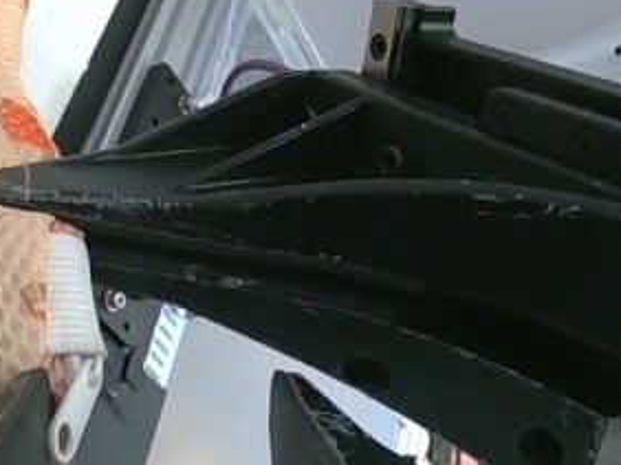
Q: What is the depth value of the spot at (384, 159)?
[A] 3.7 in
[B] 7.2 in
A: B
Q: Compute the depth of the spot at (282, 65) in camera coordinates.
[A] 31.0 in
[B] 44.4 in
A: A
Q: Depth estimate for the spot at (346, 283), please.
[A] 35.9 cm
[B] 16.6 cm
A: B
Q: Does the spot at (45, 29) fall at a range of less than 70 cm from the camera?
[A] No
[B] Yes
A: B
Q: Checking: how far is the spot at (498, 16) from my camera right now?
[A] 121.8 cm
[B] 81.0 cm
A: B
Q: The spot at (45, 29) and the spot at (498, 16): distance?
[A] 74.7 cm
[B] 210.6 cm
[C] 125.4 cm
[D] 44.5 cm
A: D
